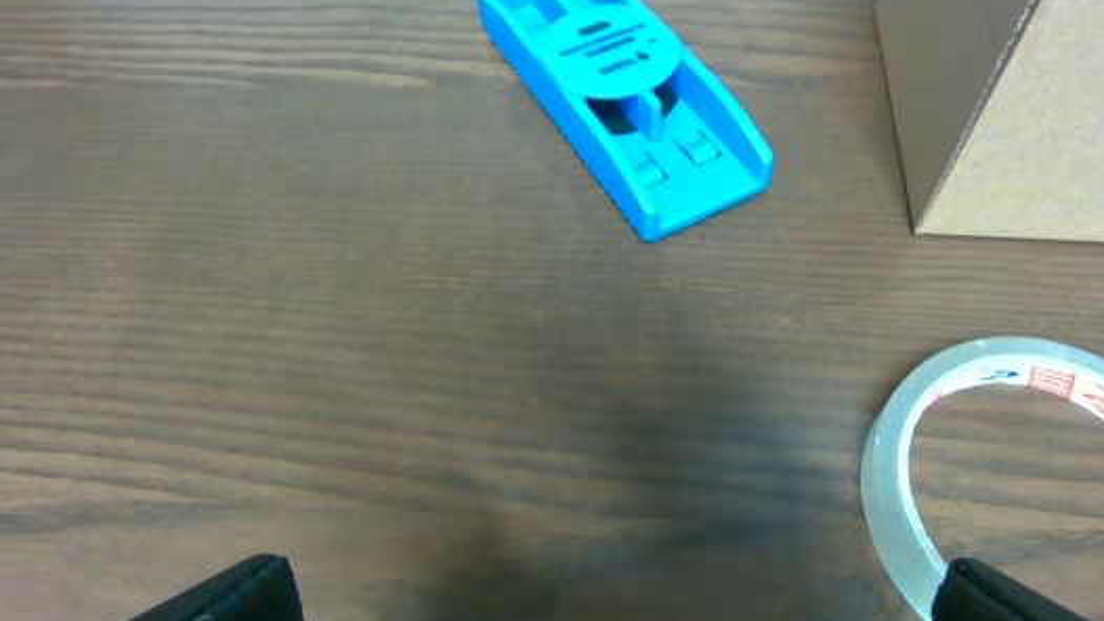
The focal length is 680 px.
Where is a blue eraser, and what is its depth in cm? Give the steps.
Position in the image: (657, 129)
Edges: (565, 133), (683, 45)
Size in pixels = sqrt((683 - 565)^2 + (133 - 45)^2) = 147 px
Actual size ≈ 5.3 cm
Depth = focal length * actual size / size in pixels = 680 * 5.3 / 147 = 24.5 cm
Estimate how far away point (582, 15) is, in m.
0.259
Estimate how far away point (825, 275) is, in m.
0.224
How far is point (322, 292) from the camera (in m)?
0.229
